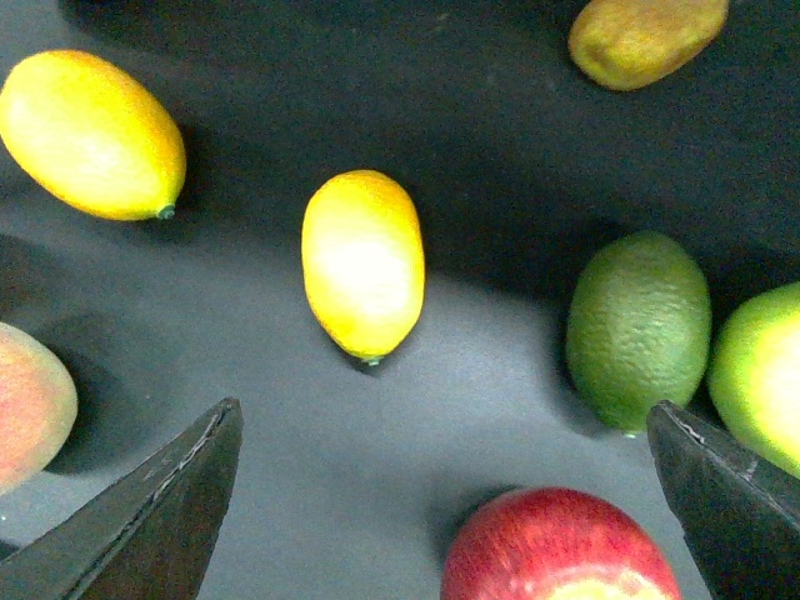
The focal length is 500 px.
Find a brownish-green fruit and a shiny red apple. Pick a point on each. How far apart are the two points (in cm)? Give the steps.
Brownish-green fruit: at (648, 38), depth ~ 23.2 cm
Shiny red apple: at (555, 550), depth ~ 16.8 cm
Offset across the image ~ 21.9 cm
Depth offset = 23.2 - 16.8 = 6.4 cm
Straight-line distance = sqrt(offset across the image**2 + depth offset**2) = sqrt(21.9**2 + 6.4**2) = 22.8 cm
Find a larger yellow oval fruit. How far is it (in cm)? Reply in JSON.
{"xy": [90, 133], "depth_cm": 20.7}
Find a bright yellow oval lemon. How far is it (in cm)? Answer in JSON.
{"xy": [363, 263], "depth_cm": 20.5}
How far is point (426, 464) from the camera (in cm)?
23.2
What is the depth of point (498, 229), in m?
0.255
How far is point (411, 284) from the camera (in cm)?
21.3
